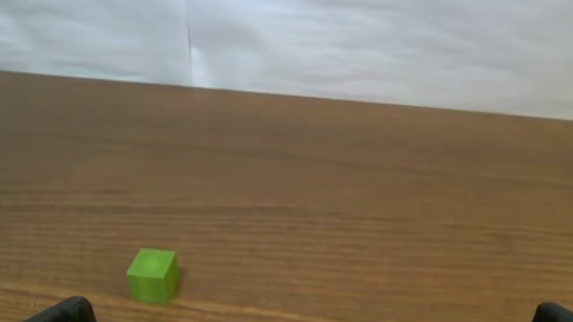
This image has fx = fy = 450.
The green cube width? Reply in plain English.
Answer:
Something like 3.4 centimetres.
